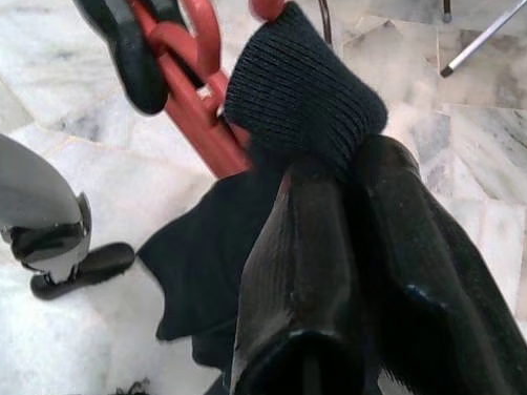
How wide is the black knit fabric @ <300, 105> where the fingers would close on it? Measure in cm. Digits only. 2.3
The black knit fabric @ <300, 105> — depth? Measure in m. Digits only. 0.084
